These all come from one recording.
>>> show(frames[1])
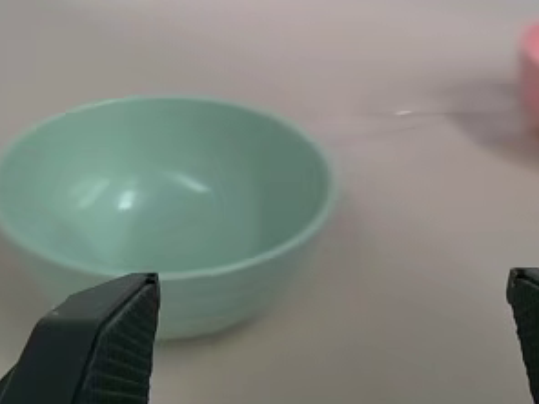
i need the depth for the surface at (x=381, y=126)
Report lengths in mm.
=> approx. 440 mm
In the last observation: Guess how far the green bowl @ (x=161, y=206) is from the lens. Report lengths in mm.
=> approx. 340 mm
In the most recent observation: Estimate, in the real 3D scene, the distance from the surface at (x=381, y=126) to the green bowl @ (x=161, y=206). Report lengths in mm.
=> approx. 163 mm
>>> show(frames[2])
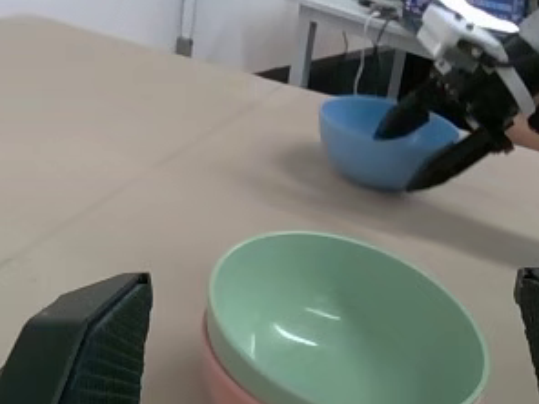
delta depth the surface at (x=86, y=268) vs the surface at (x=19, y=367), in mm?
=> approx. 362 mm
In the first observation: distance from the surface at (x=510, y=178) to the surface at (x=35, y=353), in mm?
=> approx. 361 mm
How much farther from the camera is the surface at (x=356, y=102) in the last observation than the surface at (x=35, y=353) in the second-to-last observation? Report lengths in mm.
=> 621 mm
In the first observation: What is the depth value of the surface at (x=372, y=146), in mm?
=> approx. 419 mm
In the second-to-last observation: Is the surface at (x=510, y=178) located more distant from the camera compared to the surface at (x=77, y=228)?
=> yep
